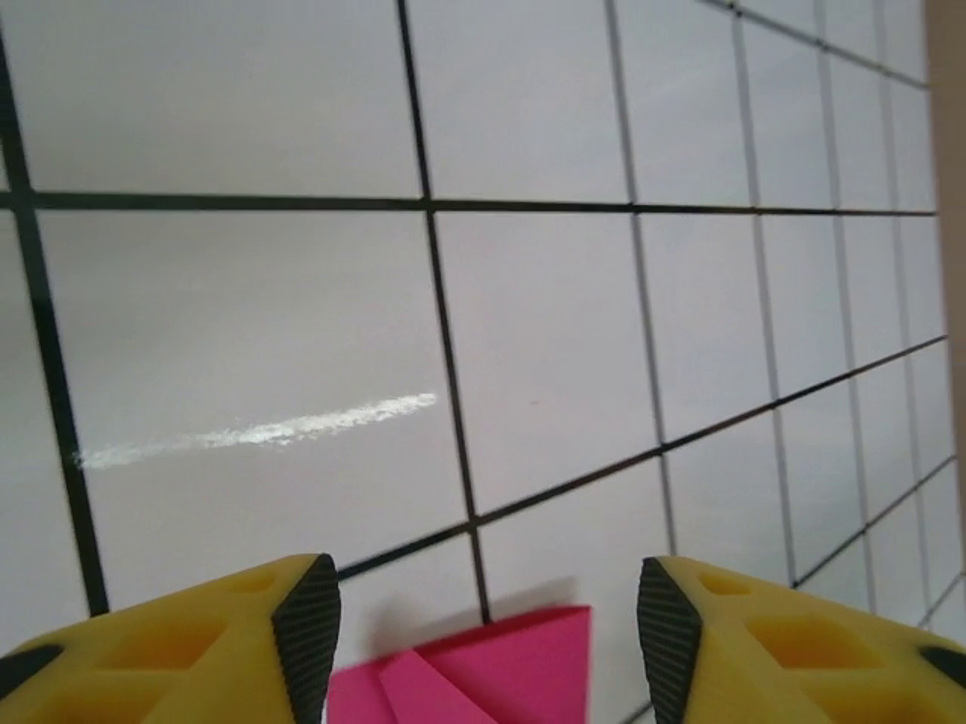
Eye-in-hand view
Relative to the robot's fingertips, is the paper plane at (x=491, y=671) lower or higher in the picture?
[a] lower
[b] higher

a

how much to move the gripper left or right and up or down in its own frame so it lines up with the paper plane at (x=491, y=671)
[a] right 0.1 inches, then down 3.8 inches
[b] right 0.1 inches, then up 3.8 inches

a

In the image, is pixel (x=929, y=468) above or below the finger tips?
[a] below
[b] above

b

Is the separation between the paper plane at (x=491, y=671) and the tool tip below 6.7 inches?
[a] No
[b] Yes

b

